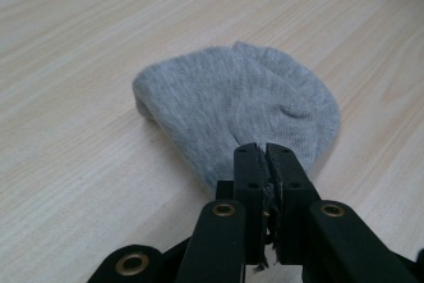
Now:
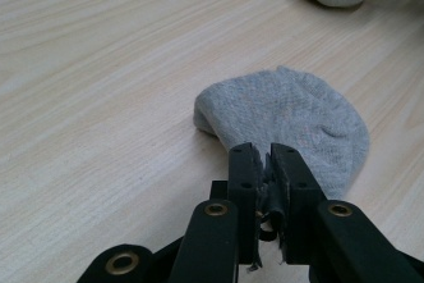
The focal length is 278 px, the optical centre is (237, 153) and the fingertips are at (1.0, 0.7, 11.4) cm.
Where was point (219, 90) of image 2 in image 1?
[155, 72]
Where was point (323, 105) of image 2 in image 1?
[284, 82]
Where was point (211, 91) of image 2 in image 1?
[146, 75]
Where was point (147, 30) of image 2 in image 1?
[92, 11]
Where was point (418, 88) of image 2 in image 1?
[397, 57]
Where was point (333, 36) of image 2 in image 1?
[303, 6]
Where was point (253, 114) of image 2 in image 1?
[199, 98]
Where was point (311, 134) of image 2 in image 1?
[268, 116]
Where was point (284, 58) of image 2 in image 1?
[246, 33]
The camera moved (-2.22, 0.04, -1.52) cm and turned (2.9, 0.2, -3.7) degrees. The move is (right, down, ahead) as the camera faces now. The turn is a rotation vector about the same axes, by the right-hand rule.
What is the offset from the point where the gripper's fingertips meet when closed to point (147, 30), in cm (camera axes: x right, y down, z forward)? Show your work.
Same point in image 1: (92, 11)
Lens distortion: small
Corrected for the turn = (92, 11) rotated by (-2.9, -0.2, 3.7) degrees = (103, 19)
Parallax in x = 103 - 147 = -44 px
Pixels from centre = 103 - 237 = -134 px
Depth = (focal length · move right - pixels from centre · move ahead) / parallax = (278 · (-2.22) - (-134) · (-1.52)) / (-44) = (-617.16 - 203.68) / (-44) = -820.84 / (-44) = 18.7 cm
Right of the camera = (x - centre x) · depth / focal length = (147 - 237) · 18.7 / 278 = -6.1 cm
Down from the camera = (y - centre y) · depth / focal length = (30 - 153) · 18.7 / 278 = -8.3 cm
From the fingertips = (right, down, depth) - fingertips = (-6.1, -8.3, 18.7) - (1.0, 0.7, 11.4) = (-7.1, -9.0, 7.3) cm
Is that point where the fingertips would close? no
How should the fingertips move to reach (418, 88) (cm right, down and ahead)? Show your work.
Same point in image 1: (397, 57)
Lens distortion: small
Corrected for the turn = (397, 57) rotated by (-2.9, -0.2, 3.7) degrees = (399, 83)
Parallax in x = 399 - 418 = -19 px
Pixels from centre = 399 - 237 = 162 px
Depth = (focal length · move right - pixels from centre · move ahead) / parallax = (278 · (-2.22) - 162 · (-1.52)) / (-19) = (-617.16 - (-246.24)) / (-19) = -370.92 / (-19) = 19.5 cm
Right of the camera = (x - centre x) · depth / focal length = (418 - 237) · 19.5 / 278 = 12.7 cm
Down from the camera = (y - centre y) · depth / focal length = (88 - 153) · 19.5 / 278 = -4.6 cm
From the fingertips = (right, down, depth) - fingertips = (12.7, -4.6, 19.5) - (1.0, 0.7, 11.4) = (11.7, -5.3, 8.1) cm
Is that point where the fingertips would close? no
